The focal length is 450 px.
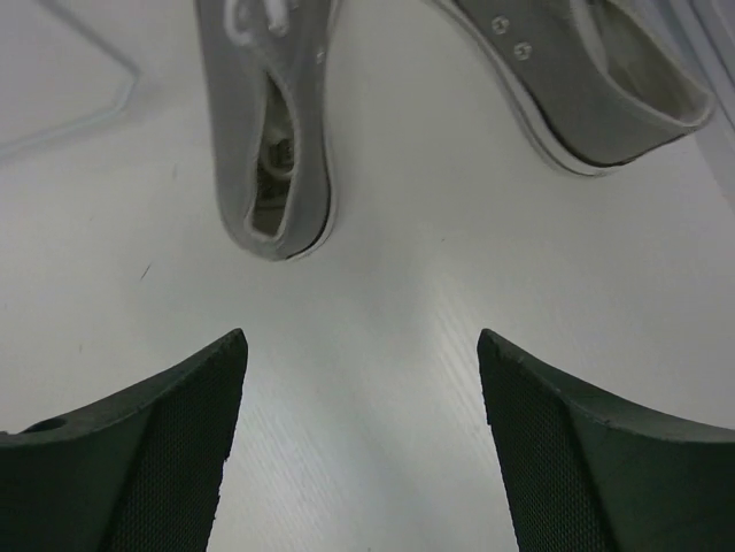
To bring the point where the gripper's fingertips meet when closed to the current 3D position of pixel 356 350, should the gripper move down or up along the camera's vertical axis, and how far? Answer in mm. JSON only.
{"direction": "down", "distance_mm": 23}

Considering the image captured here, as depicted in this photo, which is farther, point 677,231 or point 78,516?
point 677,231

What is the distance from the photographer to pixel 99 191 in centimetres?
27.3

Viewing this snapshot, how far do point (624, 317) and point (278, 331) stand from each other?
20.8 cm

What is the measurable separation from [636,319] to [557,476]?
221mm

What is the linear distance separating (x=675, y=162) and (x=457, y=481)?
9.16 inches

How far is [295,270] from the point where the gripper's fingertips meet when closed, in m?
0.13

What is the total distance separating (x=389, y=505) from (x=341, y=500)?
0.03 m

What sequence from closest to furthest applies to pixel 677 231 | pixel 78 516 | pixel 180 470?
pixel 78 516, pixel 180 470, pixel 677 231

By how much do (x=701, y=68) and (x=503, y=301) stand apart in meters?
0.18

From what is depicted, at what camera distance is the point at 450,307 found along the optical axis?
0.27 meters

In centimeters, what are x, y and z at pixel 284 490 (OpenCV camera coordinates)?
(-5.0, 13.1, 27.4)

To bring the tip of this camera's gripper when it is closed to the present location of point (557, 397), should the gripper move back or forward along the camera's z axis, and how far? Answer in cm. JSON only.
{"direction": "back", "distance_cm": 6.1}

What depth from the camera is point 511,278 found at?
0.27m

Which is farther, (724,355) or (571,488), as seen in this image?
(724,355)

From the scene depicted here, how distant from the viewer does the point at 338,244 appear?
0.887 ft

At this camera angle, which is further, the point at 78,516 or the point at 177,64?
the point at 177,64

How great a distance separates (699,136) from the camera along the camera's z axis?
0.27 metres

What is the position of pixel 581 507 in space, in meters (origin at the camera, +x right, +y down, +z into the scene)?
(0.037, 0.040, 0.076)

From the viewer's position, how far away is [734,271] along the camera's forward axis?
0.27m

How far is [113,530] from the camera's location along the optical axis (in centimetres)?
7.1

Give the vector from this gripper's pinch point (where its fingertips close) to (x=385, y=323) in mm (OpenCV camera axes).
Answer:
(14, 7, 122)

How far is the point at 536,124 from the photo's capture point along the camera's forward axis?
262mm

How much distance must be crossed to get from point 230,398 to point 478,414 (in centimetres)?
18.4

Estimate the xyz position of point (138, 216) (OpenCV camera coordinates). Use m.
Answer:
(-0.139, -0.037, 0.273)

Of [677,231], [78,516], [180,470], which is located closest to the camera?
[78,516]

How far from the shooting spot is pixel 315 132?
0.23m
